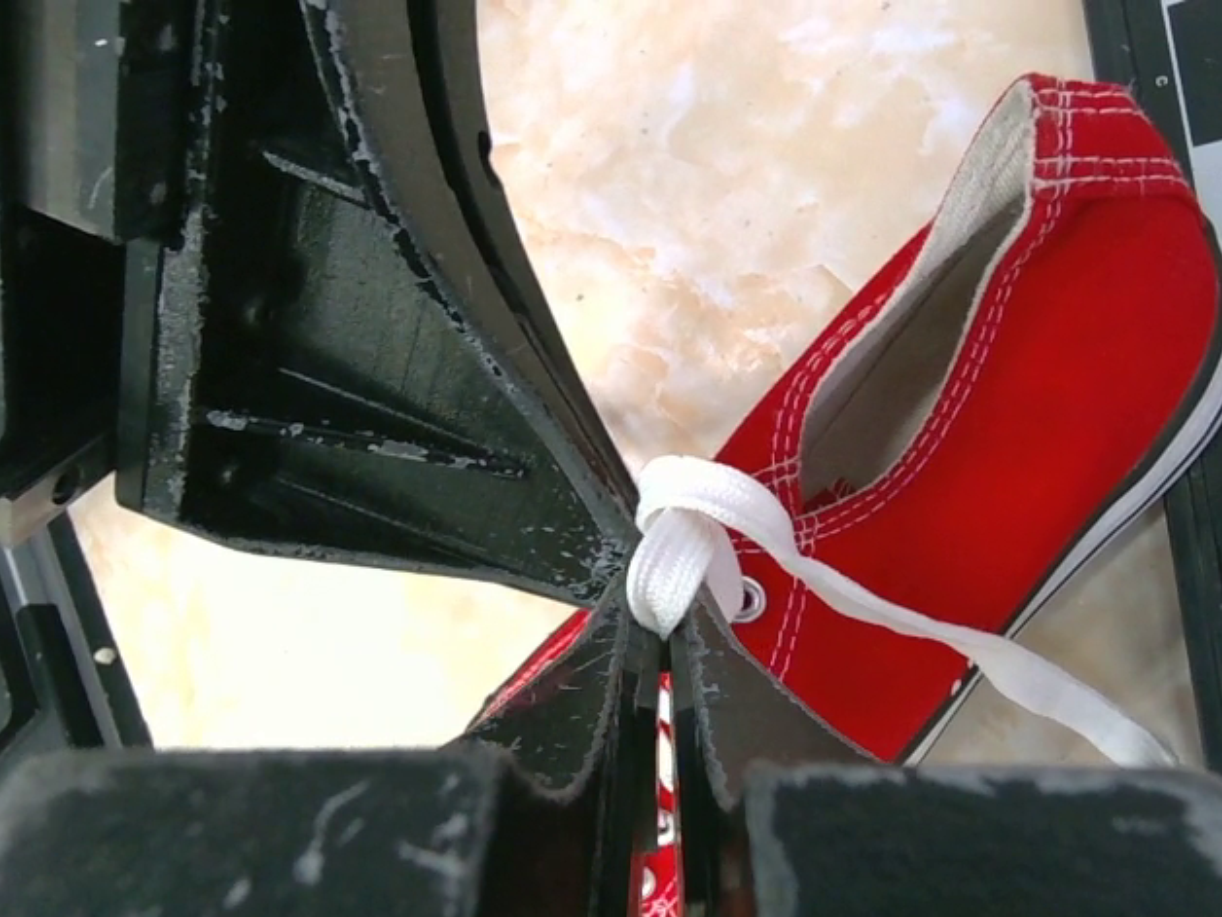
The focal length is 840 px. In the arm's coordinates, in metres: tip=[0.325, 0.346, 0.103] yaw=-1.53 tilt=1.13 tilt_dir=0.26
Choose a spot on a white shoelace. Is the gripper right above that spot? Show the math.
White shoelace: at (705, 497)
Going straight down, the gripper lands at: (784, 610)
Gap right in the picture ≈ 0.012 m, ignoring height (the point only appears left of the landing spot because of the viewpoint)
Gap up in the picture ≈ 0.014 m
Picture right, in the arm's axes = (cos(yaw), sin(yaw)) = (cos(-1.53), sin(-1.53)) = (0.041, -0.999)
Picture up, in the arm's axes = (-sin(yaw), cos(yaw)) = (0.999, 0.041)
Move = gap right × picture right + gap up × picture up = 0.012 × (0.041, -0.999) + 0.014 × (0.999, 0.041) = (0.014, -0.011) m
Goal = tip + move = (0.325, 0.346) + (0.014, -0.011) = (0.339, 0.335) m
Length of the move = √(0.014² + (-0.011)²) = 0.018 m
Lined up (within 0.02 m)? 0.018 < 0.02, so yes
